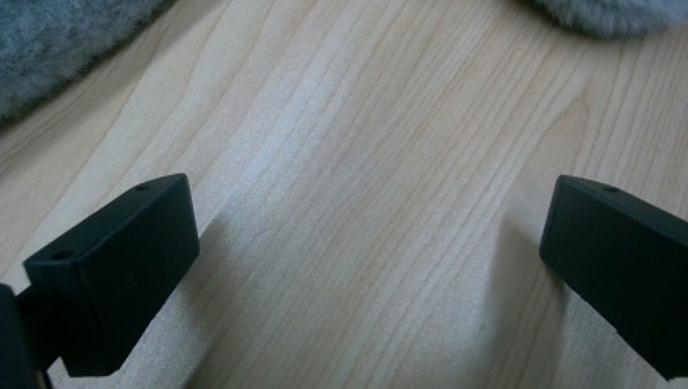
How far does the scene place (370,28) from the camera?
0.126 m

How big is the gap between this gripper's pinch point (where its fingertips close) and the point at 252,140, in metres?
0.035

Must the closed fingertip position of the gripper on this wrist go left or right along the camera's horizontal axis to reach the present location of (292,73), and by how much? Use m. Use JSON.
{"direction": "left", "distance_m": 0.022}

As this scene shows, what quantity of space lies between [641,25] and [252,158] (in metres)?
0.139

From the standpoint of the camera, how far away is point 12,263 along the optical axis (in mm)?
93

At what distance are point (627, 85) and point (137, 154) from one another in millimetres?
160

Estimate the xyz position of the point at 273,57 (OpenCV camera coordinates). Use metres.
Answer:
(-0.024, -0.047, 0.120)

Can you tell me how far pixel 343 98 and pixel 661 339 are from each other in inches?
3.74

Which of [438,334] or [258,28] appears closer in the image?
[438,334]

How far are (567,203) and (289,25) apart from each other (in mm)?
106

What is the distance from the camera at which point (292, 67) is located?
11.9 centimetres

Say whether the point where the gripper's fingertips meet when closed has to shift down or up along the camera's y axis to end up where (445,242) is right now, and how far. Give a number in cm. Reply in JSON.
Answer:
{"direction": "down", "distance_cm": 1.8}

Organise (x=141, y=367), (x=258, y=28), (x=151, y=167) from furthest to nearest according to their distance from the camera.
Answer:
(x=258, y=28), (x=151, y=167), (x=141, y=367)

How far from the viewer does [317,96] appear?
114 millimetres

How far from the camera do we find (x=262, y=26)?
12.6cm

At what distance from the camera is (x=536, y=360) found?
0.085 metres

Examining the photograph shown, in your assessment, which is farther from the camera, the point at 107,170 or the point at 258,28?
the point at 258,28

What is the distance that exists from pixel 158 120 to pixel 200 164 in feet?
0.073

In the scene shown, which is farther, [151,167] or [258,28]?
[258,28]

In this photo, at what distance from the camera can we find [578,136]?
10.9 cm

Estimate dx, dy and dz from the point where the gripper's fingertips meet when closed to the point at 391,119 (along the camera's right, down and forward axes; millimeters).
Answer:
(10, -19, 3)

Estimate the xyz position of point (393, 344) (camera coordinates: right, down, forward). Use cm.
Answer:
(1.2, 3.7, 8.6)

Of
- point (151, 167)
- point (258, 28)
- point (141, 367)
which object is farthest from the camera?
point (258, 28)

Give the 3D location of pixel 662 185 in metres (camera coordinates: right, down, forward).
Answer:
(0.094, -0.003, 0.103)

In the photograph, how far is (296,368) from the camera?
84 millimetres

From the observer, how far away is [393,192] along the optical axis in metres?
0.101
